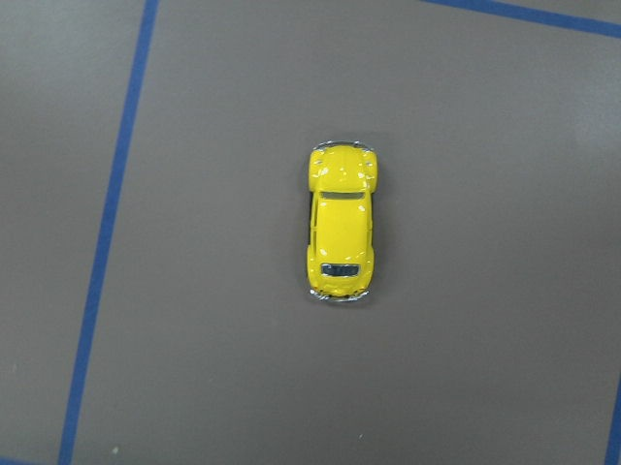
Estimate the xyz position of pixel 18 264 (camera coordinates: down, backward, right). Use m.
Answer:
(0.023, -0.340, -0.221)

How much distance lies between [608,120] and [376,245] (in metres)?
0.197

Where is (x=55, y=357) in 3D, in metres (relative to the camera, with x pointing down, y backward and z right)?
(0.094, -0.340, -0.193)

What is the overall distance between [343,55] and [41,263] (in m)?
0.276

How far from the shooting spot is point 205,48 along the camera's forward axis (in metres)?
0.338

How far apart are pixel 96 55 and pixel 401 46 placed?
0.752 ft

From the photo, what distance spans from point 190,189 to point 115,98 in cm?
8.9

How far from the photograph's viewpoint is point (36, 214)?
0.340 metres

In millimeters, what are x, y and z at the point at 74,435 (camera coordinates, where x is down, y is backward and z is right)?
(153, -340, -179)

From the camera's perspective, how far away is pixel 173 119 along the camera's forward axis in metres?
0.339

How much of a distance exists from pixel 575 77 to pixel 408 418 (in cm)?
28.5

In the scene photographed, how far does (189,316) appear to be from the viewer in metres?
0.339

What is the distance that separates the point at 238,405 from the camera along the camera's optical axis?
0.339m

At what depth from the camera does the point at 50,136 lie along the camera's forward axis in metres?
0.340

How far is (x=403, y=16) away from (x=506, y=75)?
3.48 inches

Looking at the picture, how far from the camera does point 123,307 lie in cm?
33.9

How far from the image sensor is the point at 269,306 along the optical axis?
338 millimetres

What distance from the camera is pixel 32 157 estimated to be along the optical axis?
34.0 cm
